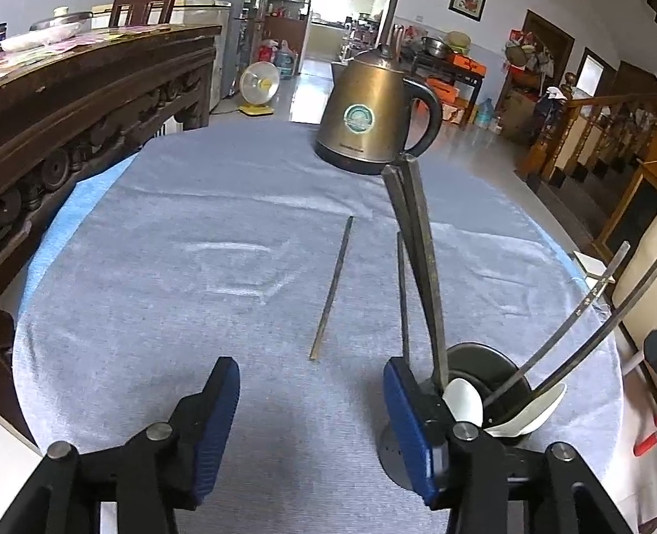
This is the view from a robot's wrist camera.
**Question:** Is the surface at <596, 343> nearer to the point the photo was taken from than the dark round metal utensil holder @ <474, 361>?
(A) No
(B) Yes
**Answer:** B

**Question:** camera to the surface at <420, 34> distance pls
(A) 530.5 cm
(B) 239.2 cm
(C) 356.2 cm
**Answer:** C

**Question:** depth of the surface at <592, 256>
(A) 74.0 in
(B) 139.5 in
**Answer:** A

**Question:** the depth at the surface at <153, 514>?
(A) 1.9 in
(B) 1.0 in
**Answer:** A

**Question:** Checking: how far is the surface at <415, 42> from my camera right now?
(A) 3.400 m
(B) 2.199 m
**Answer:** A

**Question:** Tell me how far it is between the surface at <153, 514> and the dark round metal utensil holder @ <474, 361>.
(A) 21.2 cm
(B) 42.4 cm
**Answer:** A

